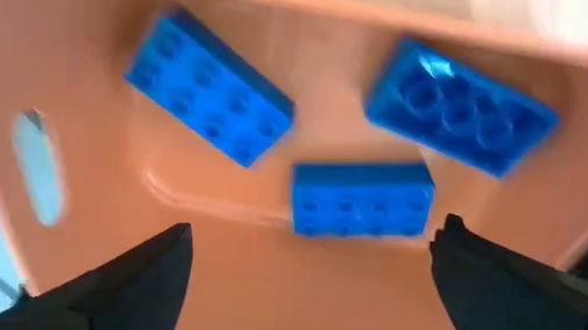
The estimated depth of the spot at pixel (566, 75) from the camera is 0.15 meters.
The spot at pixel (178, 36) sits 0.13 meters from the camera.
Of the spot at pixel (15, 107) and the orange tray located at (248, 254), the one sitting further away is the orange tray located at (248, 254).
